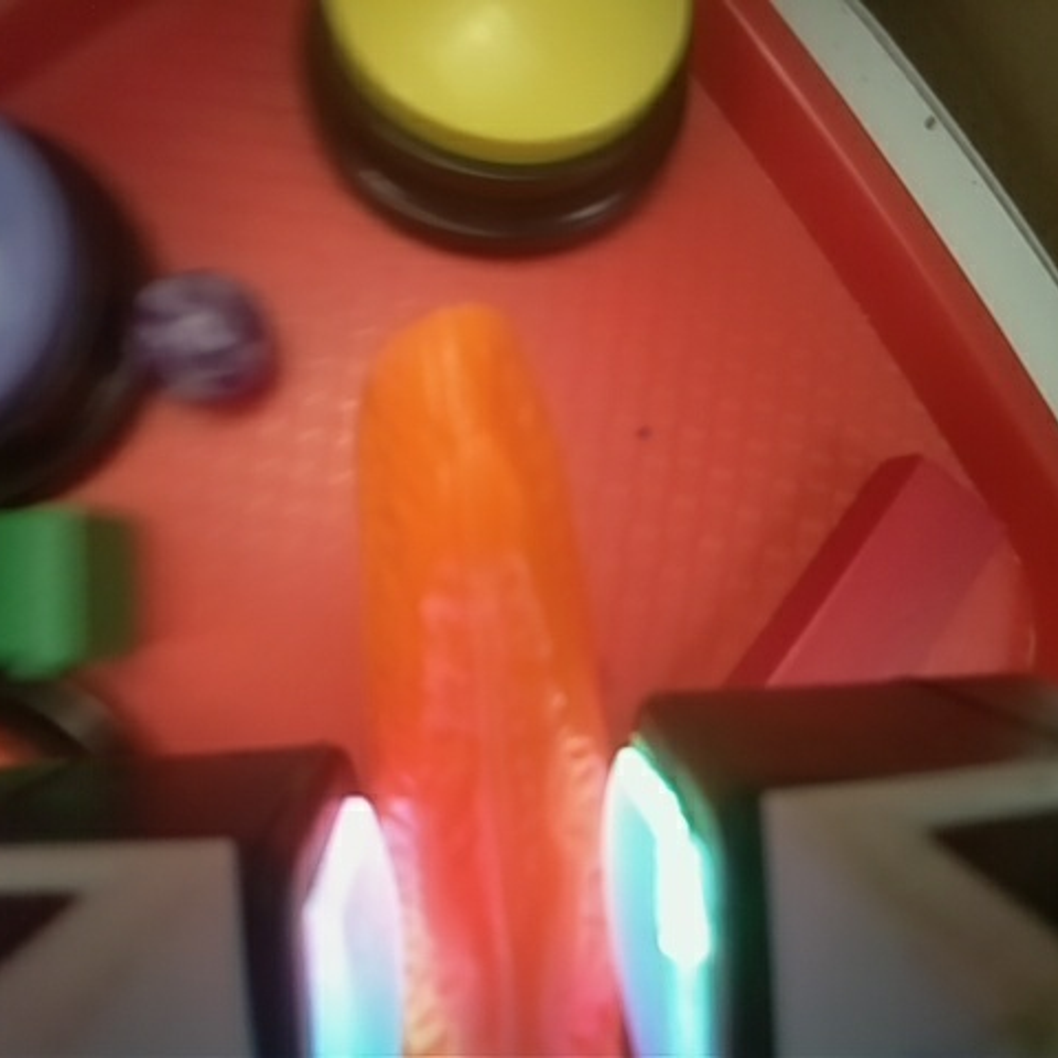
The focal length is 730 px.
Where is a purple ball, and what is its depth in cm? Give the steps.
Pixel: (199, 336)
Opposite edges: (131, 337), (270, 337)
Size in pixels = 270 - 131 = 139 px
Physical size ~ 2.6 cm
Depth = focal length * physical size / size in pixels = 730 * 2.6 / 139 = 13.7 cm
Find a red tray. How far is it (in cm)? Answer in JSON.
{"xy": [779, 331], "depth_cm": 17.7}
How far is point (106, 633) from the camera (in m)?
0.14
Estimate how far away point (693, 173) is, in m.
0.18
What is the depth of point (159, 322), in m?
0.14
